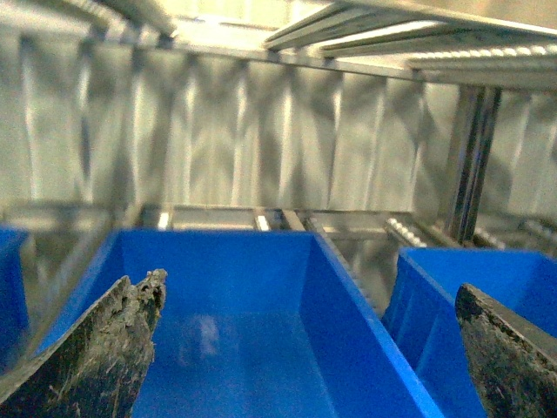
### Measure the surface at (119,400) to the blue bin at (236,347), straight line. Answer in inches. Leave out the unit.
22.3

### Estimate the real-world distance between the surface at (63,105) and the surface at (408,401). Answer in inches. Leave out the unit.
38.3

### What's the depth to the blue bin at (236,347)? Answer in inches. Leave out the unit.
24.1

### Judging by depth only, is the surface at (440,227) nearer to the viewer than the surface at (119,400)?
Nope

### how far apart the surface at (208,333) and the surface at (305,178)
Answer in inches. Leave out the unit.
21.2

